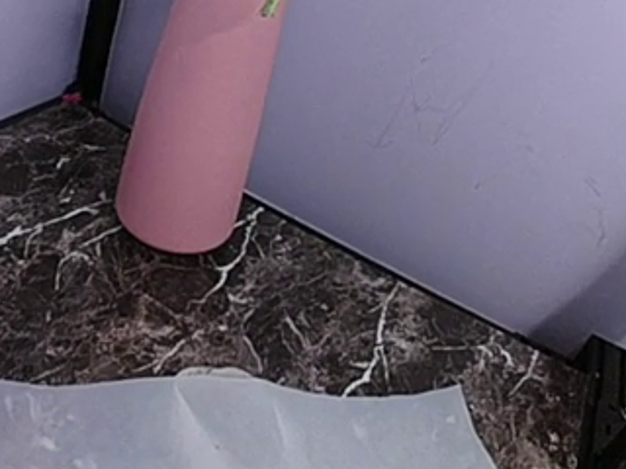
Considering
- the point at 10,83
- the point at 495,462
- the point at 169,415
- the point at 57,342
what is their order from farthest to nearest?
the point at 10,83, the point at 495,462, the point at 57,342, the point at 169,415

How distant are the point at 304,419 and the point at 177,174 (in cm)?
23.8

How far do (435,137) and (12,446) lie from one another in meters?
0.521

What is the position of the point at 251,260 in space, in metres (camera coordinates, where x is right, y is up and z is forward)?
(-0.062, -0.027, 0.676)

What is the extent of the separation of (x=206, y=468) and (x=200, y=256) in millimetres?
253

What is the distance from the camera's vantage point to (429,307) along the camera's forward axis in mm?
702

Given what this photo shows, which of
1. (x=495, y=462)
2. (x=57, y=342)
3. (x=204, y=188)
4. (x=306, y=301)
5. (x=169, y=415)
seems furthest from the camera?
(x=306, y=301)

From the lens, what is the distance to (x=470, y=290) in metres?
0.787

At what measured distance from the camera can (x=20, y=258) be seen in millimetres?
569

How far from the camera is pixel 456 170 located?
2.394 ft

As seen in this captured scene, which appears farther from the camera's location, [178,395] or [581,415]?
[581,415]

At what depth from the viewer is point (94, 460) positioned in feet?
1.440

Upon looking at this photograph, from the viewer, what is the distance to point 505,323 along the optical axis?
789mm

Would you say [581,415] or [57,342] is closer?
[57,342]

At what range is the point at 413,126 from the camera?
72.6 cm

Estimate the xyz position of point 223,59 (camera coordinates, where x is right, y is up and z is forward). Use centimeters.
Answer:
(-7.3, 14.2, 53.2)

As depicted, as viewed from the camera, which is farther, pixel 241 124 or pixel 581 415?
pixel 581 415

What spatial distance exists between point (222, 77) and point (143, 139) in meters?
0.103

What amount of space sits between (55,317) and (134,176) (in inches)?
6.05

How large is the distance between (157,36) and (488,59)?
1.357 feet

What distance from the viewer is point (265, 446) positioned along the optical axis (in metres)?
0.470

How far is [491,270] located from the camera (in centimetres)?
76.5

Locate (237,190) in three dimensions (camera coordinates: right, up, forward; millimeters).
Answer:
(-71, 41, 633)
